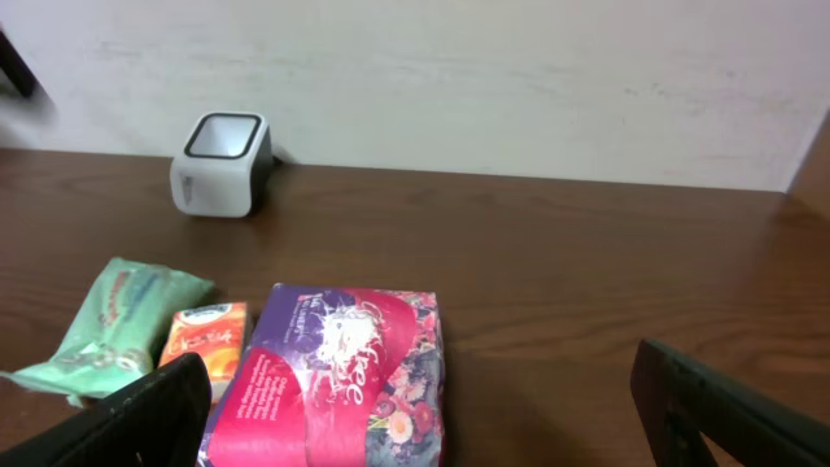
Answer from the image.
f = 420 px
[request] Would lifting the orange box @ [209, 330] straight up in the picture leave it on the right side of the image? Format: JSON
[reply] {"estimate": "no"}
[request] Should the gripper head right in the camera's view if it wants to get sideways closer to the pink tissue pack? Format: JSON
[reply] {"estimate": "no"}
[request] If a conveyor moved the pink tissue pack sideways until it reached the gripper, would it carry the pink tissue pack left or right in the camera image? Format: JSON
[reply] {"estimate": "right"}
